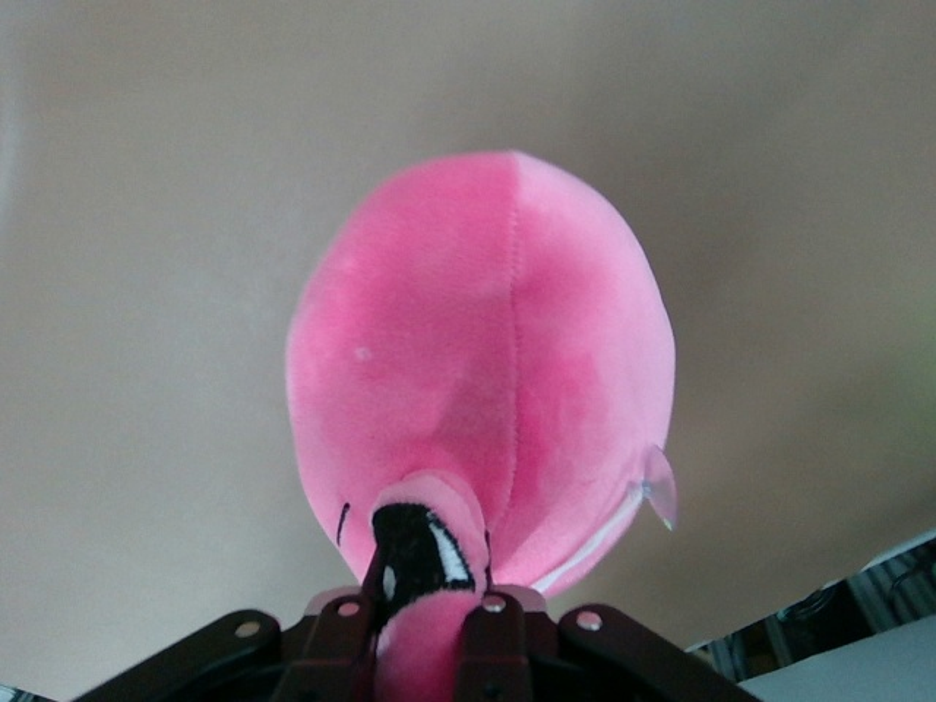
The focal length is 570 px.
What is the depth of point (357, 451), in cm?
18.3
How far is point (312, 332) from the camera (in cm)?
18.6
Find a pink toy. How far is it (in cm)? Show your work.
Location: (478, 354)
Edges: (405, 171), (552, 592)
Size in the image = √((552 − 405)² + (592 − 171)²) = 446 px
Real size ≈ 15.5 cm
Distance from the camera = focal length × real size ÷ size in the image = 570 × 15.5 ÷ 446 = 19.8 cm
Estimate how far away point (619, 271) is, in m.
0.198
